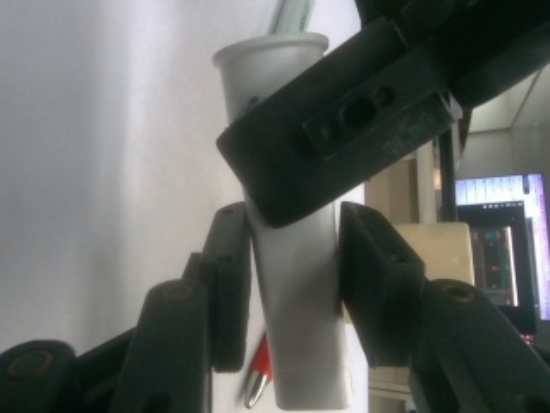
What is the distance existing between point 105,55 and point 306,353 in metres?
0.103

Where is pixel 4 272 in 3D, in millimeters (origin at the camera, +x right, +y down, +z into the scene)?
(-62, 15, 82)

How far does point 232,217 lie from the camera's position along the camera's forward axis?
0.094m

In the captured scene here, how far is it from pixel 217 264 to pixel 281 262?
1.9 centimetres

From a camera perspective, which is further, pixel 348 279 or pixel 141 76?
pixel 141 76

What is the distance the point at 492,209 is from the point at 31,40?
1.750m

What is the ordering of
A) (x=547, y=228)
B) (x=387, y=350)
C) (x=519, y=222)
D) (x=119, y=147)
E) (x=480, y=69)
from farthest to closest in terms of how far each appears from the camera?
(x=547, y=228) → (x=519, y=222) → (x=119, y=147) → (x=387, y=350) → (x=480, y=69)

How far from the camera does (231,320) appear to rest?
0.242 ft

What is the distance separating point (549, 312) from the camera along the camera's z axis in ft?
10.646

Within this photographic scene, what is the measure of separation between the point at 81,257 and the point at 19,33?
5.8 centimetres

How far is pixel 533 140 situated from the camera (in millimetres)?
3587

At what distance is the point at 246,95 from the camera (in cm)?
8.2

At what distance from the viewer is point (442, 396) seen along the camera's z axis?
2.37 inches

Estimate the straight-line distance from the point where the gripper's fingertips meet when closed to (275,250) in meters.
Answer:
0.027

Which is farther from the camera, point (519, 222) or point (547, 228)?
point (547, 228)

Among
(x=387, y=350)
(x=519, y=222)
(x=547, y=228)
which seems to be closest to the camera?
(x=387, y=350)

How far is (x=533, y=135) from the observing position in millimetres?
3596

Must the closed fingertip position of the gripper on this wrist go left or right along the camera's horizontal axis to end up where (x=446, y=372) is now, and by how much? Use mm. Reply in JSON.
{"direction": "right", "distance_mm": 21}

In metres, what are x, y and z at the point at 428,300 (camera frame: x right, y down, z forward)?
(0.027, 0.017, 0.067)

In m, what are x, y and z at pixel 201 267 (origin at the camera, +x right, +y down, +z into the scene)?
(-0.014, 0.012, 0.073)

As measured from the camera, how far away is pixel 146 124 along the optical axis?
129 millimetres

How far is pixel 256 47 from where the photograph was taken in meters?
0.074

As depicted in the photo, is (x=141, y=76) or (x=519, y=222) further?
(x=519, y=222)

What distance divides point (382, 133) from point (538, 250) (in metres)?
3.923

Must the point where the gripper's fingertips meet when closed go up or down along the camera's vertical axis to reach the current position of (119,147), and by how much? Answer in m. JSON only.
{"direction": "up", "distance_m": 0.025}

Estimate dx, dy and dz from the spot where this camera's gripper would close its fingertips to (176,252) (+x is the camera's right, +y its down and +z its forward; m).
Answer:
(-0.042, 0.011, 0.028)
